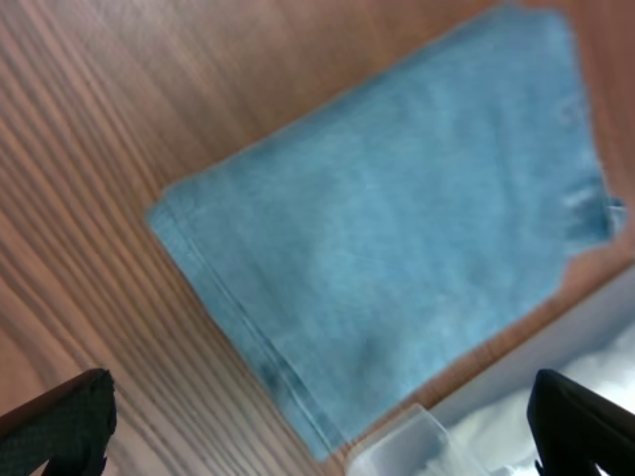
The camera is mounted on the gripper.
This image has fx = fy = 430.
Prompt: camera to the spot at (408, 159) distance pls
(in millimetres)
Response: The depth is 202mm.

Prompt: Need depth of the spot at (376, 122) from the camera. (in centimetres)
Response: I'd say 19.5cm.

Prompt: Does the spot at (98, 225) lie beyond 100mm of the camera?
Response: Yes.

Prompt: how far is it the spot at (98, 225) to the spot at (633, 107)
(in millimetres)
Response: Roughly 339mm.

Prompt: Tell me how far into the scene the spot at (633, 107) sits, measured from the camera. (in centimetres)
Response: It's about 28.3cm away.

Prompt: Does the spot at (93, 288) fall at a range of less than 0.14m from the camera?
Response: No.

